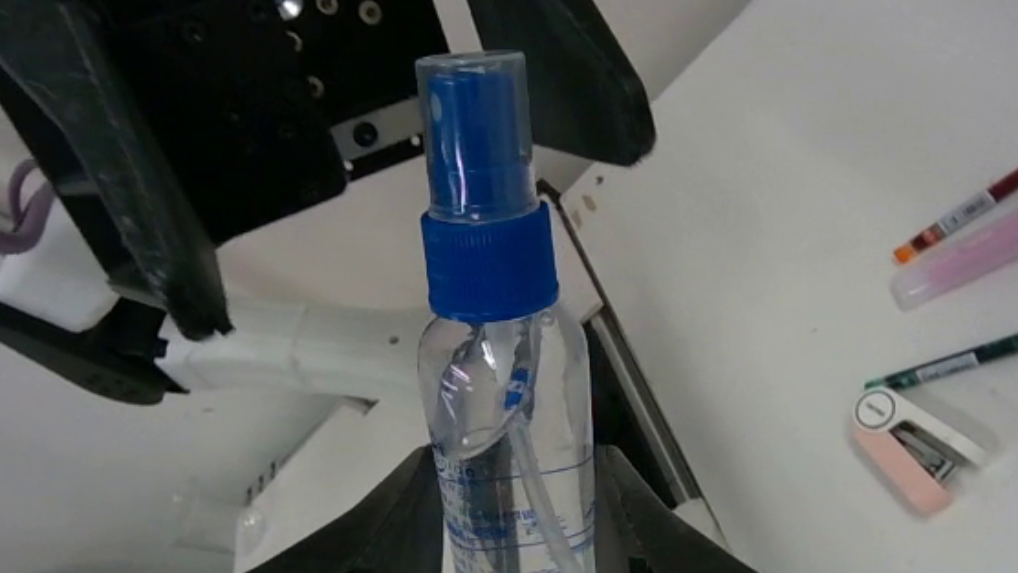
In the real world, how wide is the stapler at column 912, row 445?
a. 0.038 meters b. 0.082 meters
a. 0.038 meters
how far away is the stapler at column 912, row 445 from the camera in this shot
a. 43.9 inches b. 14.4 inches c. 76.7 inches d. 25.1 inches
b. 14.4 inches
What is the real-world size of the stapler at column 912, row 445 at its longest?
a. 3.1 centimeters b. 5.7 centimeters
b. 5.7 centimeters
